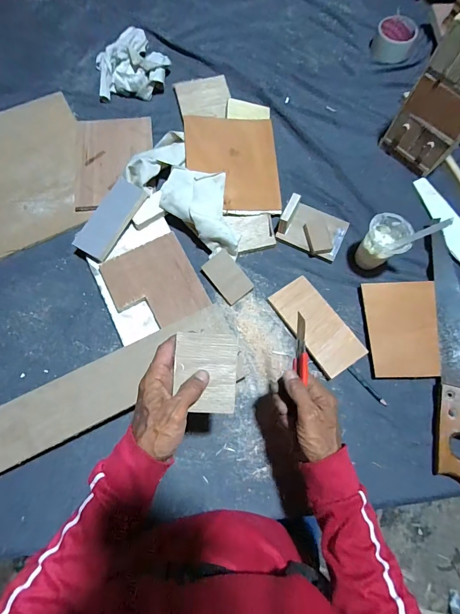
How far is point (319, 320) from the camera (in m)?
0.550
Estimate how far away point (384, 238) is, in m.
0.533
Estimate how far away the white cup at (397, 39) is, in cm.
73.9
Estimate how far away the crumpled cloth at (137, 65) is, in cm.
71.6
